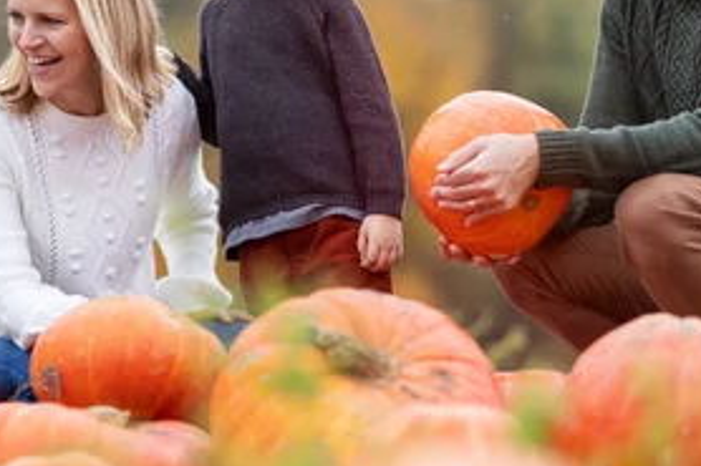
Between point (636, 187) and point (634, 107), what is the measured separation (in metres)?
0.68

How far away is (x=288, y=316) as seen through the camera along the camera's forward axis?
11.6ft

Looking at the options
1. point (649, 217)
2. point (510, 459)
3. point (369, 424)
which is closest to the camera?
point (510, 459)

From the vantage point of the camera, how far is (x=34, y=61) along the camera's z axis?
4903 mm

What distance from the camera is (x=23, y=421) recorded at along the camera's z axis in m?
3.65

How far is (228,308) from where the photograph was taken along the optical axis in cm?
466

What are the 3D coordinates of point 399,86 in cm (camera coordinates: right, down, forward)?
(62, -186, 2393)

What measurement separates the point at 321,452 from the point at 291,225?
189cm

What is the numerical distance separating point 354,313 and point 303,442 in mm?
641

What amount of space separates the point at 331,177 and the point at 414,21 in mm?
20684

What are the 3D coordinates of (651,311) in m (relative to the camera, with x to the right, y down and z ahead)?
(0.84, 0.22, 5.28)

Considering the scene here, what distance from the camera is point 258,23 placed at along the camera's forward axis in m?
5.12

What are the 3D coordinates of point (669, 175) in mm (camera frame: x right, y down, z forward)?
(804, -146, 4805)

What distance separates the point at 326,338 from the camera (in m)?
3.42

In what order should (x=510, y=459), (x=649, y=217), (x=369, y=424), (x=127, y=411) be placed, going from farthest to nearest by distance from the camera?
1. (x=649, y=217)
2. (x=127, y=411)
3. (x=369, y=424)
4. (x=510, y=459)

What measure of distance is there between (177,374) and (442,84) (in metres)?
20.8

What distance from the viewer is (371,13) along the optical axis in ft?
79.4

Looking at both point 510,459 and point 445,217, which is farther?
point 445,217

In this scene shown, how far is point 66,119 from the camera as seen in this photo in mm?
5032

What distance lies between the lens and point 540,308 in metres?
5.50

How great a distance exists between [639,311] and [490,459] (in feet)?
9.83

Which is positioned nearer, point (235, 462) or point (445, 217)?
point (235, 462)

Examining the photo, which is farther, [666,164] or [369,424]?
[666,164]
